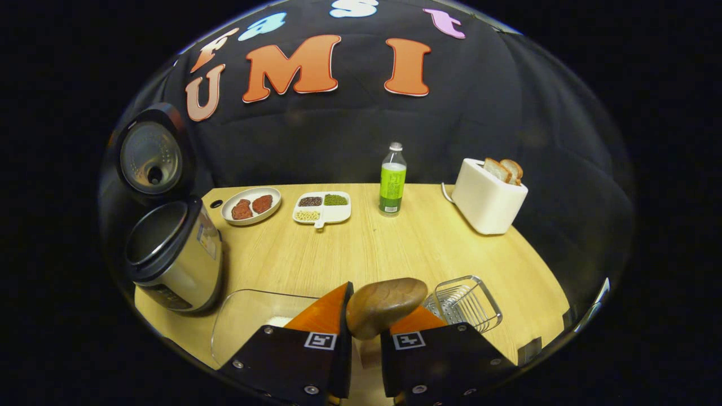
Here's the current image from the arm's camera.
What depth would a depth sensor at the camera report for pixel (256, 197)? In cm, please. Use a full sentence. The depth of pixel (256, 197) is 55.9 centimetres.
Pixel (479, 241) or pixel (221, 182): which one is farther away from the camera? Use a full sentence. Out of pixel (479, 241) and pixel (221, 182), the one further from the camera is pixel (221, 182).
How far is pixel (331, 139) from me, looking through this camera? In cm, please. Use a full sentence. As far as I can tell, pixel (331, 139) is 59.7 centimetres from the camera.
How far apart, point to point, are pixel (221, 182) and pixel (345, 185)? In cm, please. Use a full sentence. A straight line from pixel (221, 182) to pixel (345, 185) would be 60.4 centimetres long.
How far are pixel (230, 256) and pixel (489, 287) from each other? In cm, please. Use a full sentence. Pixel (489, 287) lies at a distance from pixel (230, 256) of about 56.7 centimetres.
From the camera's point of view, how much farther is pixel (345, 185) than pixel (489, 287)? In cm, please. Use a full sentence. From the viewpoint, pixel (345, 185) is farther than pixel (489, 287) by approximately 41.1 centimetres.
